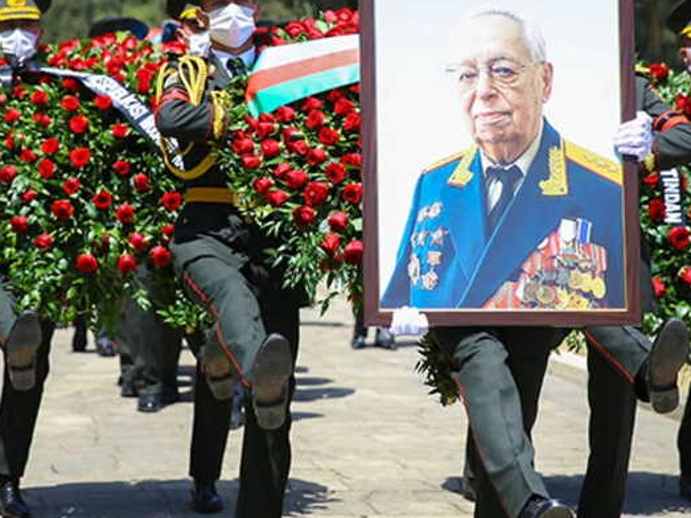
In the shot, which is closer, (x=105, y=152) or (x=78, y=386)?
(x=105, y=152)

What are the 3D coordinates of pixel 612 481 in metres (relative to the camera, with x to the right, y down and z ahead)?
(0.97, 0.81, 7.37)

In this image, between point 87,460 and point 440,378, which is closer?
point 440,378

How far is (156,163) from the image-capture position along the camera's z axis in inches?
328

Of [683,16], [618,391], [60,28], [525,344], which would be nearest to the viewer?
[525,344]

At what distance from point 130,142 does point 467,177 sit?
2.62m

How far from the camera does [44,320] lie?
8.45 meters

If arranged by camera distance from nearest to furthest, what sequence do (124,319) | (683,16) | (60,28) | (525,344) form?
(525,344) → (683,16) → (124,319) → (60,28)

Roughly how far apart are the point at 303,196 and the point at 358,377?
7.64 m

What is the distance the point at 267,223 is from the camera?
6955 mm

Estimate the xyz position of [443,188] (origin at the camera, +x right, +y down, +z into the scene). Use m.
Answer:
(0.29, -0.21, 6.08)

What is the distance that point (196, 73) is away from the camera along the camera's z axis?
7.16 metres

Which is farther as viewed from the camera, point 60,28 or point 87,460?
point 60,28

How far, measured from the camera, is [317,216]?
22.1 feet

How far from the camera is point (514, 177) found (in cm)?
610

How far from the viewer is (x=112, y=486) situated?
959 cm

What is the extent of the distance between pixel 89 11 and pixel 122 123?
64.7m

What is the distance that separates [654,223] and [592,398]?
1.13 m

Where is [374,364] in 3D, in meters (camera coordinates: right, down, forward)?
(0.22, 0.79, 15.19)

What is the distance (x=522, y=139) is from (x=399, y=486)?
3.78m

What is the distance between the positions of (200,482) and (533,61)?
339 cm

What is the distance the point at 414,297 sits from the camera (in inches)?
236

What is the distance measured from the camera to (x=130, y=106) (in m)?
8.14
